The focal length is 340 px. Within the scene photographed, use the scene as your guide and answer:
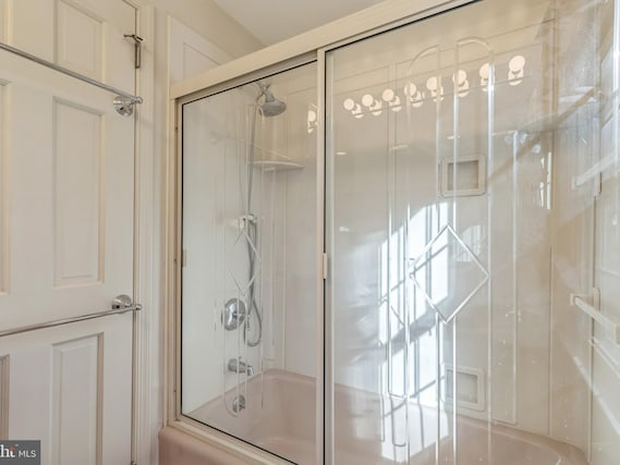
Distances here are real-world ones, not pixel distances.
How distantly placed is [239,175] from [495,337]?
4.49 ft

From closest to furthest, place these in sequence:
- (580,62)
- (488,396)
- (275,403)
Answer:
(580,62), (488,396), (275,403)

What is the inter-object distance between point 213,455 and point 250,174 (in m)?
1.24

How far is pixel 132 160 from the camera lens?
1393 mm

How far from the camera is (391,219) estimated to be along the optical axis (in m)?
1.54

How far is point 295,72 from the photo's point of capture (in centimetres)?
134

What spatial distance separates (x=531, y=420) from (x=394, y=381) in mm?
541

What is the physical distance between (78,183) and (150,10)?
80 cm

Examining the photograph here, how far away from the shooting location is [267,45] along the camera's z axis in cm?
213

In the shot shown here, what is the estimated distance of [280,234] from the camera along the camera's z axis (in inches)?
68.7

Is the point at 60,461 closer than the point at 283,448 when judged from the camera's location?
Yes

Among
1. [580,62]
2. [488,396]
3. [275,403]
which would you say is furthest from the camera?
[275,403]

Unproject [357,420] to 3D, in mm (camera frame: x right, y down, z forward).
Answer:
(214, 839, 1499)

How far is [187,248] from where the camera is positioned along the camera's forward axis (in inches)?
63.3

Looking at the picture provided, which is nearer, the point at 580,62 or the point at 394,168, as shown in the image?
the point at 580,62

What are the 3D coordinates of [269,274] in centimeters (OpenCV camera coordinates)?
(-21, 22, 175)

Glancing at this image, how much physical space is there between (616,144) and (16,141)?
69.1 inches

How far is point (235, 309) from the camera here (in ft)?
5.57

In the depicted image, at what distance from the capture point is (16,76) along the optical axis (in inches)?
41.7

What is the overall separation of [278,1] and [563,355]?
2035 mm

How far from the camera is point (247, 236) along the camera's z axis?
1.69 meters

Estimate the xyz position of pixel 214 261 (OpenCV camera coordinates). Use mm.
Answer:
(-471, 145, 1667)
